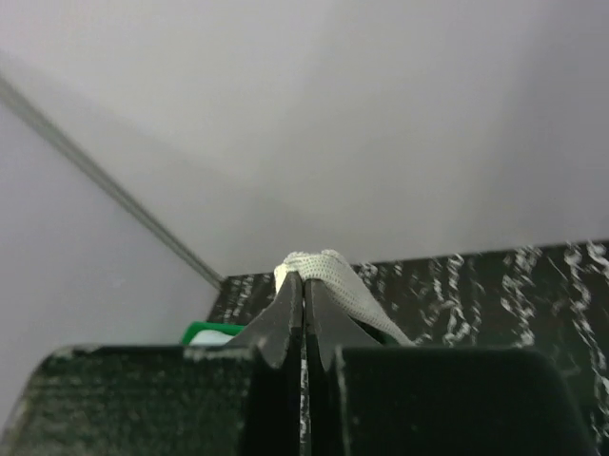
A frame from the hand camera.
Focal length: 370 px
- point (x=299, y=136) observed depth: 70 centimeters
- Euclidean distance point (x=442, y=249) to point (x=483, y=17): 50 centimeters
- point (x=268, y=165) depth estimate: 78 centimeters
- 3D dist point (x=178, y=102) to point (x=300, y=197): 31 centimeters
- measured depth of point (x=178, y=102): 71 centimeters
